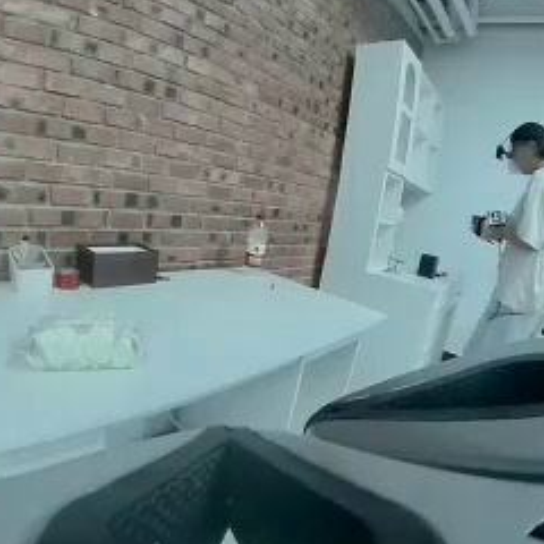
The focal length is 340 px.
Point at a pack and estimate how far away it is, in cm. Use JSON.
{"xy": [82, 345], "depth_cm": 47.5}
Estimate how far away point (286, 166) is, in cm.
146.4
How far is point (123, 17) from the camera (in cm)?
82.7
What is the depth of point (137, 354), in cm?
51.5
